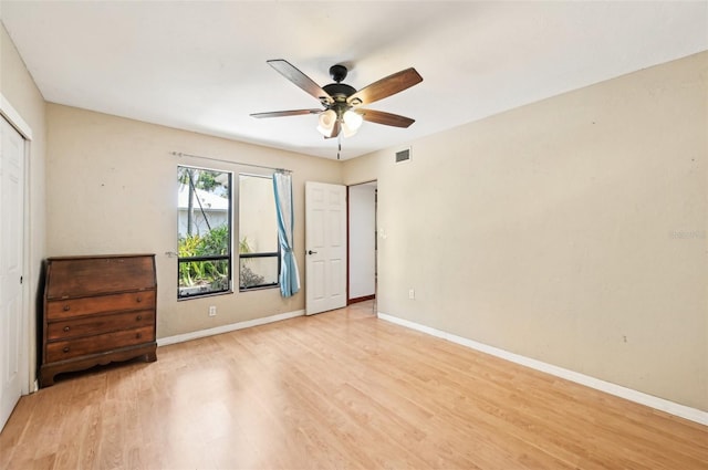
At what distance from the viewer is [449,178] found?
3500 mm

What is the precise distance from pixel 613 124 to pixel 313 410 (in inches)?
127

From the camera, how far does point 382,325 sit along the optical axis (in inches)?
159

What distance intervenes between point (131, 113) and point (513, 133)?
154 inches

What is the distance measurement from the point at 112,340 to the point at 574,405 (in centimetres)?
395

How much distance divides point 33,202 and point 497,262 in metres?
4.19

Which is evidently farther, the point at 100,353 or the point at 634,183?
the point at 100,353

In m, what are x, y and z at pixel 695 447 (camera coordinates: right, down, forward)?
(2.05, 1.28, 1.76)

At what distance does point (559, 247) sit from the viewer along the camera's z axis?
2.64 metres

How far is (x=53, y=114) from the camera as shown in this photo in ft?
9.16

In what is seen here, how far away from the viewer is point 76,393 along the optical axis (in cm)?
236

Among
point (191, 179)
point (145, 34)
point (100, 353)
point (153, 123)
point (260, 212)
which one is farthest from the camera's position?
point (260, 212)

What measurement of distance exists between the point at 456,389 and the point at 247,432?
5.28ft

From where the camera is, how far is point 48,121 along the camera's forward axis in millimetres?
2766

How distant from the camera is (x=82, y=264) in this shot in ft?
8.77

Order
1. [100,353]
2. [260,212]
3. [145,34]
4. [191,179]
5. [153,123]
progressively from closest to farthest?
[145,34]
[100,353]
[153,123]
[191,179]
[260,212]

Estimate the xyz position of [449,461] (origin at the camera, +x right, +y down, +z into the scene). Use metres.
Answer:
(0.54, 1.27, 1.64)

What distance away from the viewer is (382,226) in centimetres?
440

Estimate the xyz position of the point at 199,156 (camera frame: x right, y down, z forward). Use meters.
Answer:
(-1.92, -0.98, 3.63)

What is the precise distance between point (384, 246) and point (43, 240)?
12.1 feet

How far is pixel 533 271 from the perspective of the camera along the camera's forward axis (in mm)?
2809

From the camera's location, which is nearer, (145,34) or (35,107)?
(145,34)

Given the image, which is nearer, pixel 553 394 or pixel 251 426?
pixel 251 426
